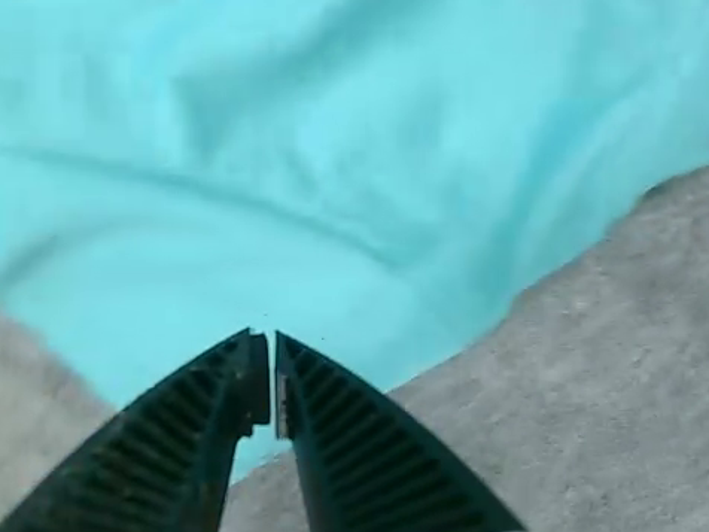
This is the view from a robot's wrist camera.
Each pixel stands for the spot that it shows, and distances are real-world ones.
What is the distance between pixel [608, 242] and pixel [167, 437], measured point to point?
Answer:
About 0.14 m
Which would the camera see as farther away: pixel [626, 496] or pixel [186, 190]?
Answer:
Pixel [626, 496]
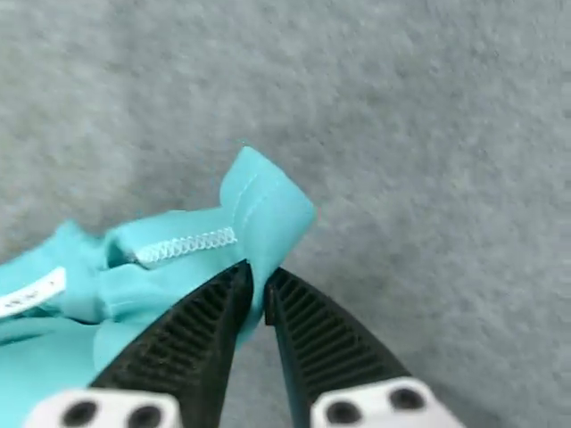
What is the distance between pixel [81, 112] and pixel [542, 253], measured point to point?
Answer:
About 0.34 m
